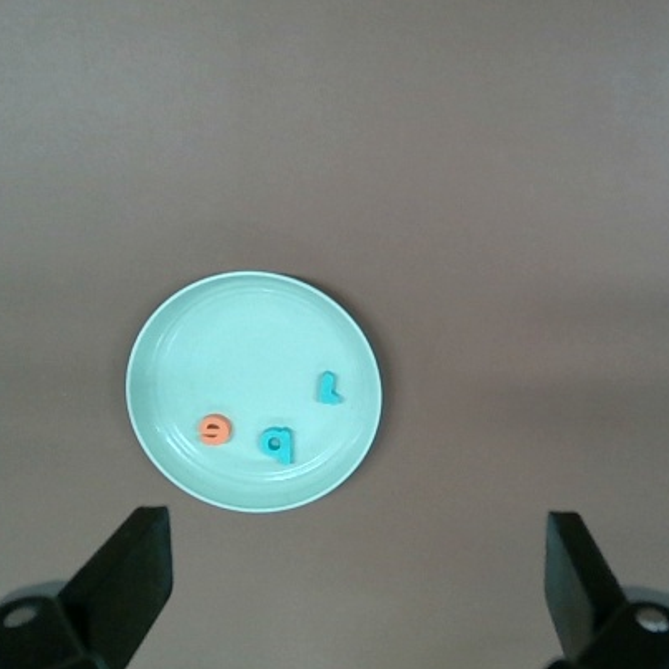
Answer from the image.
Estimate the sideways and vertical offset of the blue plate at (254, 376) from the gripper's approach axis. Left 11.0 centimeters, down 5.0 centimeters
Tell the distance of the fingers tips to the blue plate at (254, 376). Around 37.4 centimeters
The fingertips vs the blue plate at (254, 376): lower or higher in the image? Lower
